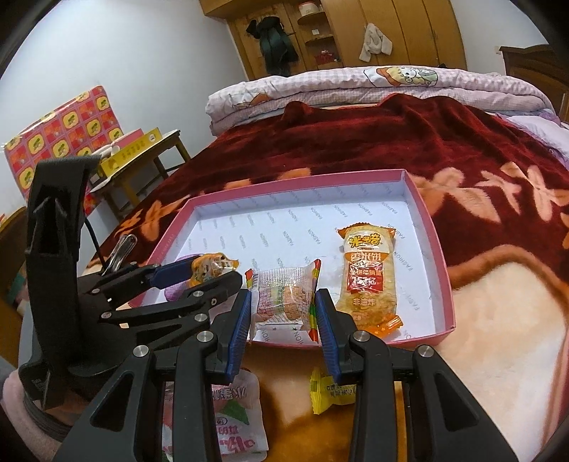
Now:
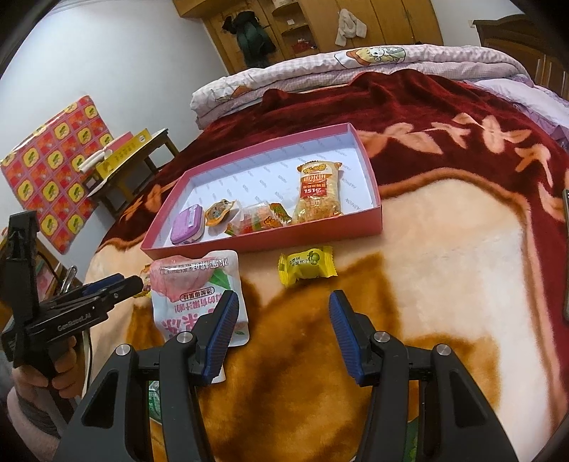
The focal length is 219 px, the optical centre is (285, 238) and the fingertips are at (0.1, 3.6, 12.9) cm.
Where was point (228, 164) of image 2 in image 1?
[243, 199]
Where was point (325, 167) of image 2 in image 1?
[380, 241]
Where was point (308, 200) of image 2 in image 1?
[357, 296]
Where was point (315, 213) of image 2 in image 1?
[365, 317]
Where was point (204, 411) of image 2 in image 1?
out of view
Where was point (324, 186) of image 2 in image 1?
[380, 275]
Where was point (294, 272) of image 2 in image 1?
[332, 401]
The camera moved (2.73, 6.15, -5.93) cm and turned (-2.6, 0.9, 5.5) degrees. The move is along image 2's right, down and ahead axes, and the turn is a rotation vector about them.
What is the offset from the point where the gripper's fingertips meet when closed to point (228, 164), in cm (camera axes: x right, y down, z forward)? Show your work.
Same point in image 1: (243, 199)
Lens distortion: too large to triangulate
Depth ≈ 32.4 cm
Right of the camera ≈ -8.9 cm
Down from the camera ≈ -11.7 cm
Offset = (right, down, depth) - fingertips = (-8.9, -11.7, 32.4) - (0.1, 3.6, 12.9) = (-9.0, -15.3, 19.5) cm
Between the fingers? no
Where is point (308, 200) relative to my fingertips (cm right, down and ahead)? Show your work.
Same point in image 1: (357, 296)
Lens distortion: small
With the camera's turn undone = (357, 296) rotated by (2.6, -0.9, -5.5) degrees = (357, 278)
Disparity in y = 278 - 200 = 78 px
Pixels from centre = 278 - 238 = 40 px
Depth = (focal length × move down - pixels from centre × move ahead) / disparity = (219 × 6.15 - 40 × (-5.93)) / 78 = (1346.85 - (-237.2)) / 78 = 1584.05 / 78 = 20.3 cm
Right of the camera ≈ 2.2 cm
Down from the camera ≈ -3.7 cm
Offset = (right, down, depth) - fingertips = (2.2, -3.7, 20.3) - (0.1, 3.6, 12.9) = (2.1, -7.3, 7.4) cm
Between the fingers? no
